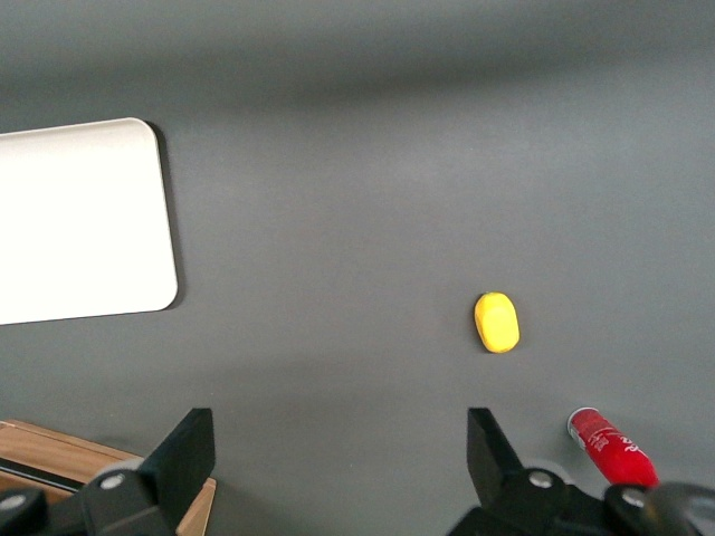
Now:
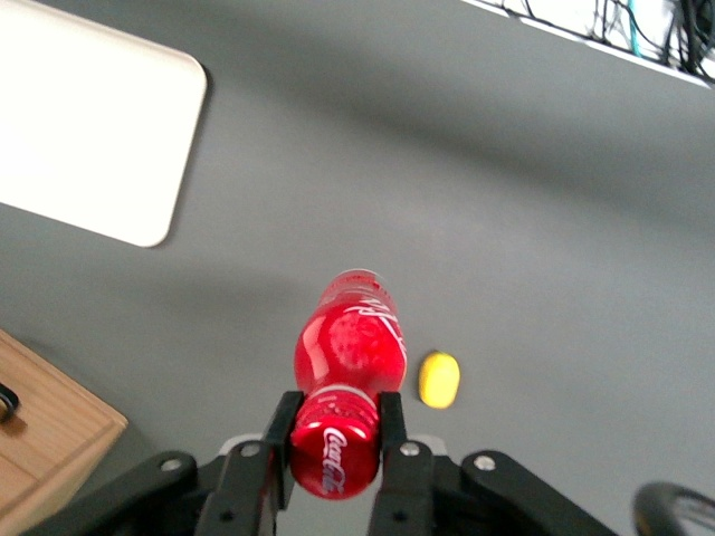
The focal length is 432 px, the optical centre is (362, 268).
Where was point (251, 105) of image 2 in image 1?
[203, 137]
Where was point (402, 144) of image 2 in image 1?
[357, 106]
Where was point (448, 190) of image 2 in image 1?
[421, 129]
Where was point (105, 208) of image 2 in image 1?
[117, 289]
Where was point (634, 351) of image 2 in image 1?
[698, 205]
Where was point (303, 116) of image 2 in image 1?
[253, 125]
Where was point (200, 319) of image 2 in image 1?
[241, 357]
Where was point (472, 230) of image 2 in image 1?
[463, 157]
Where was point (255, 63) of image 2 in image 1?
[190, 97]
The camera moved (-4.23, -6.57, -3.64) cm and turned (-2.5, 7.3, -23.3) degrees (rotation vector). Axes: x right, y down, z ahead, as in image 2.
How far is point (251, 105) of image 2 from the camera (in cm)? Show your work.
Match in image 1: (203, 137)
Lens distortion: small
Without the rotation = (203, 137) rotated by (2.5, -7.3, 23.3) degrees = (210, 42)
Parallax in y = 42 − 105 = -63 px
Pixels from centre = 42 − 268 = -226 px
Depth = (focal length × move down − pixels from centre × move ahead) ÷ parallax = (432 × (-6.57) − (-226) × (-3.64)) ÷ (-63) = (-2838.24 − 822.64) ÷ (-63) = -3660.88 ÷ (-63) = 58.1 cm
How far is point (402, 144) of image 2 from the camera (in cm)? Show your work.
Match in image 1: (357, 106)
Lens distortion: small
Without the rotation = (357, 106) rotated by (2.5, -7.3, 23.3) degrees = (372, 85)
Parallax in y = 85 − 144 = -59 px
Pixels from centre = 85 − 268 = -183 px
Depth = (focal length × move down − pixels from centre × move ahead) ÷ parallax = (432 × (-6.57) − (-183) × (-3.64)) ÷ (-59) = (-2838.24 − 666.12) ÷ (-59) = -3504.36 ÷ (-59) = 59.4 cm
